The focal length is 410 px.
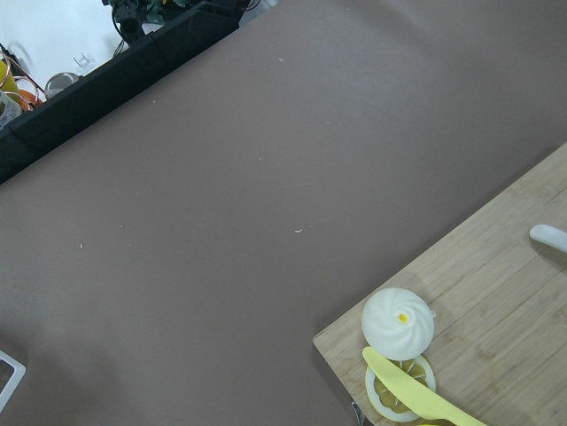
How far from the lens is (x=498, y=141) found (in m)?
0.43

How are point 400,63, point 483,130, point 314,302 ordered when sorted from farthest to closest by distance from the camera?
point 400,63 > point 483,130 > point 314,302

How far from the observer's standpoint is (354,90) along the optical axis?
1.543 feet

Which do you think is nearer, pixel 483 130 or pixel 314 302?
pixel 314 302

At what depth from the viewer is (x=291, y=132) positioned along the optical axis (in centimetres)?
46.0

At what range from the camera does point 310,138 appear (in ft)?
1.49

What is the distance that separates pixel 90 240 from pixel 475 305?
15.17 inches

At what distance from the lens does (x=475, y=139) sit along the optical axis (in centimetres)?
43.4

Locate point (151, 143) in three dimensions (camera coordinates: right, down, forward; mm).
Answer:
(-153, -83, 474)

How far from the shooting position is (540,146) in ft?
1.39

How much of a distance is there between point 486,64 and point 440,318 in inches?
11.61

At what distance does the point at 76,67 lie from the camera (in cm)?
61.4

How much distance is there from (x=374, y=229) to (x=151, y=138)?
10.67 inches

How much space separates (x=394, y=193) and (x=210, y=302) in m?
0.21

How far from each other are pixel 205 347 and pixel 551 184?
36.6cm

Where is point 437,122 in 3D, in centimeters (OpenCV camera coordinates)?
(16.6, -10.1, 44.6)

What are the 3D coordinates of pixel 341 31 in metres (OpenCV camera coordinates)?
(0.070, -0.224, 0.502)

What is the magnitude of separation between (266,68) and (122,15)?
0.24 meters

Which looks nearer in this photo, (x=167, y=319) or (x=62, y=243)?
(x=167, y=319)

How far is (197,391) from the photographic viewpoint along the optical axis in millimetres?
375

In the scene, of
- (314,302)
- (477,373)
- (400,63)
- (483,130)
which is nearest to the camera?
(477,373)

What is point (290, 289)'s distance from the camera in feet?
1.31
